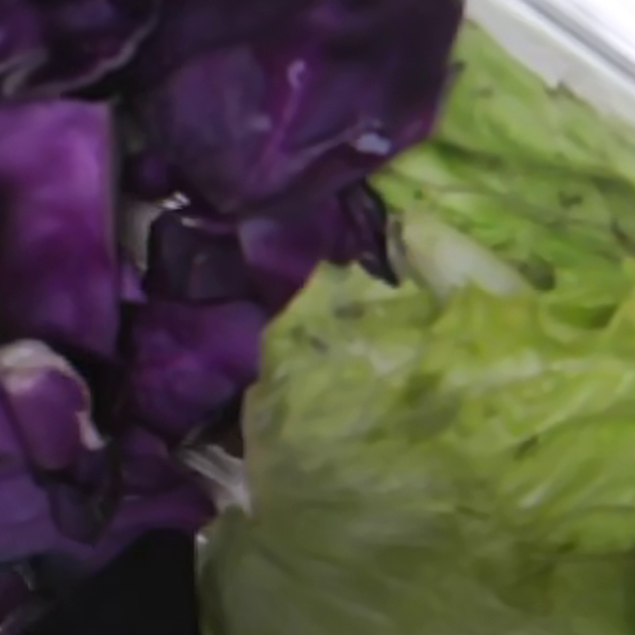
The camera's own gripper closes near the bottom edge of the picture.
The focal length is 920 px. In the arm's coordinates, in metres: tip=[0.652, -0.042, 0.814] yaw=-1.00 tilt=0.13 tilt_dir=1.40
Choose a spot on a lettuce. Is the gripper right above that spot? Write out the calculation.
Lettuce: at (575, 475)
Spot straight below the gripper: (427, 604)
Error right in the picture ≈ 0.018 m
Error up in the picture ≈ 0.019 m
Picture right, in the arm's axes = (cos(yaw), sin(yaw)) = (cos(-1.00), sin(-1.00)) = (0.540, -0.841)
Picture up, in the arm's axes = (-sin(yaw), cos(yaw)) = (0.841, 0.540)
Move = error right * picture right + error up * picture up = 0.018 * (0.540, -0.841) + 0.019 * (0.841, 0.540) = (0.026, -0.005) m
New position = tip + move = (0.652, -0.042) + (0.026, -0.005) = (0.678, -0.047) m
Length of the move = sqrt(0.026^2 + (-0.005)^2) = 0.026 m
Lined up (within 0.02 m)? 0.026 >= 0.02, so no
